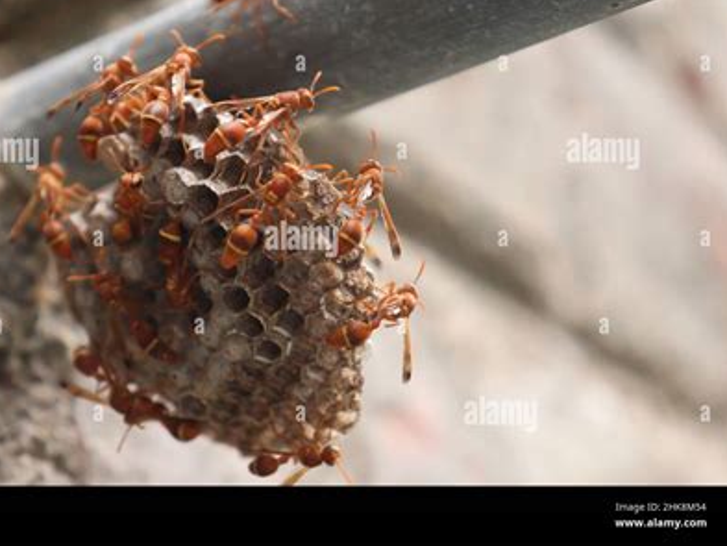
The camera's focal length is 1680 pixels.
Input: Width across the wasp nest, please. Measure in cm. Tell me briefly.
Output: About 5.5 centimetres, judging by the image.
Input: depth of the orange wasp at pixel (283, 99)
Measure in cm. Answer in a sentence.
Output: I'd say 26.4 centimetres.
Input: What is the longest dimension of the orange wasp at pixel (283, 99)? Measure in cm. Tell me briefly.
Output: Around 2.0 centimetres long.
